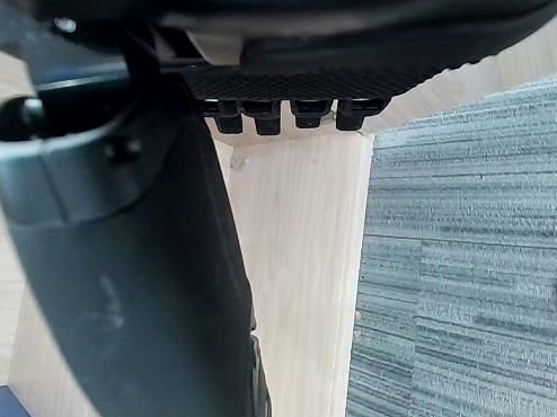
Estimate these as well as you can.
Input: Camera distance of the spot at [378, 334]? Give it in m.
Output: I'd say 0.671m.
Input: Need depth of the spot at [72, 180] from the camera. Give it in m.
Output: It's roughly 0.043m from the lens.
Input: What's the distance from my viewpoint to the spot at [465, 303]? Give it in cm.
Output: Somewhere near 57.8cm.
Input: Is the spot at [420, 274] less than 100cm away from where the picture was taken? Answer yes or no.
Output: Yes
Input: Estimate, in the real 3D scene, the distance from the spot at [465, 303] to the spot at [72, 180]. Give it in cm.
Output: Just about 65.9cm.
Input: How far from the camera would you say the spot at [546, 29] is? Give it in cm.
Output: About 39.8cm.
